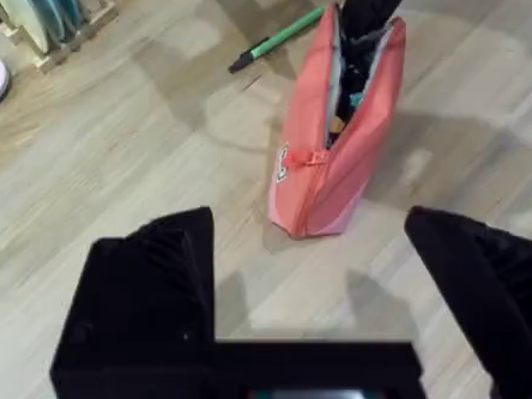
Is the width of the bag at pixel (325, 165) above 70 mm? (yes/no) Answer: yes
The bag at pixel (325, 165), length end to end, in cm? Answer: 20.2 cm
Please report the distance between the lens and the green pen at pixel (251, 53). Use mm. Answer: 508 mm
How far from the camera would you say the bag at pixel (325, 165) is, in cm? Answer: 35.9 cm
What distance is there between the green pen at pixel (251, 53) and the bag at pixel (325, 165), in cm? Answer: 20.9 cm
